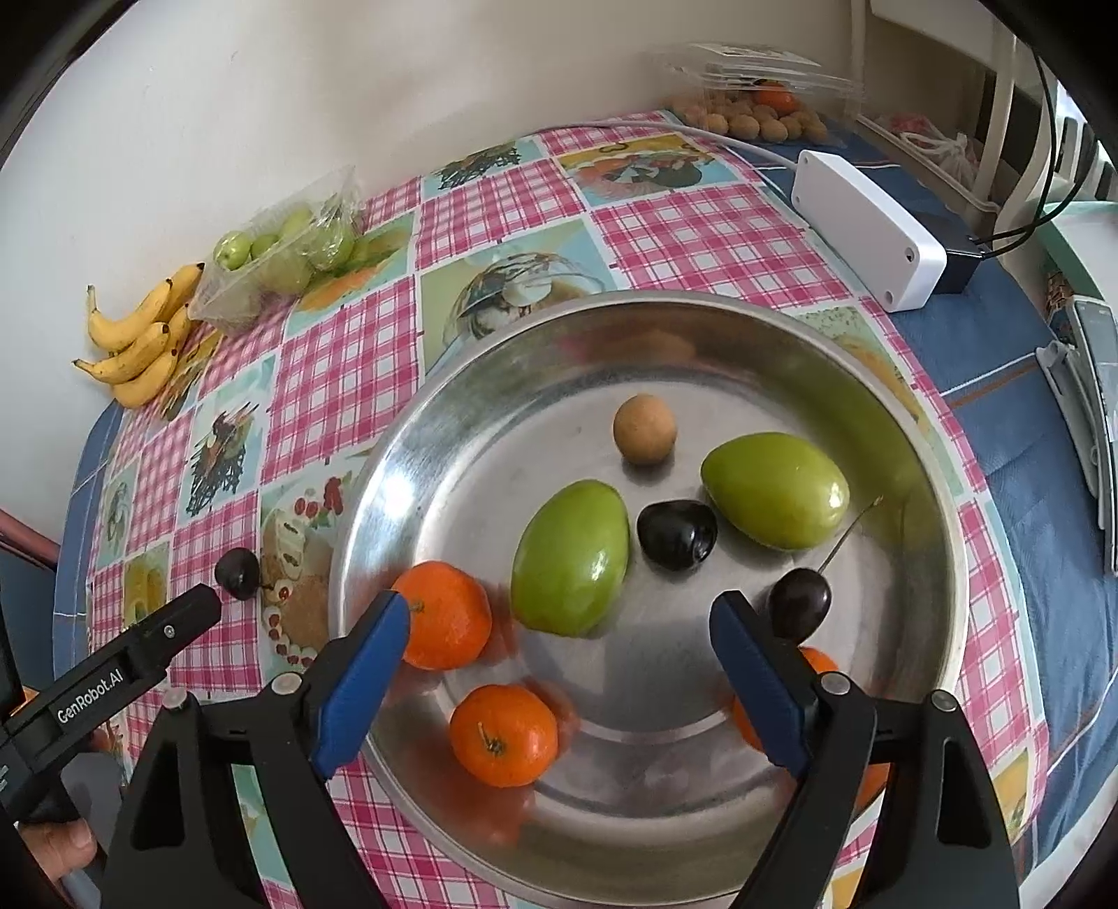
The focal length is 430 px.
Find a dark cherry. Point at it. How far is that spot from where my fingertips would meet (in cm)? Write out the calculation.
Where the fingertips would meet: pixel (560, 599), depth ≈ 12.9 cm
Dark cherry: pixel (677, 531), depth ≈ 13.7 cm
Ahead = object depth − fingertip depth = 13.7 − 12.9 = 0.8 cm
Right of the fingertips ≈ 3.9 cm
Down from the fingertips ≈ -2.0 cm
Total distance = √(ahead² + right² + down²) = √(0.8² + 3.9² + (-2.0)²) = 4.5 cm
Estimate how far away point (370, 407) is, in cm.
22.4
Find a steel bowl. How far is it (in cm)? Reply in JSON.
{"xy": [654, 809], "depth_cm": 11.8}
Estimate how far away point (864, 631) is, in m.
0.122
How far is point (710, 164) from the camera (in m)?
0.243
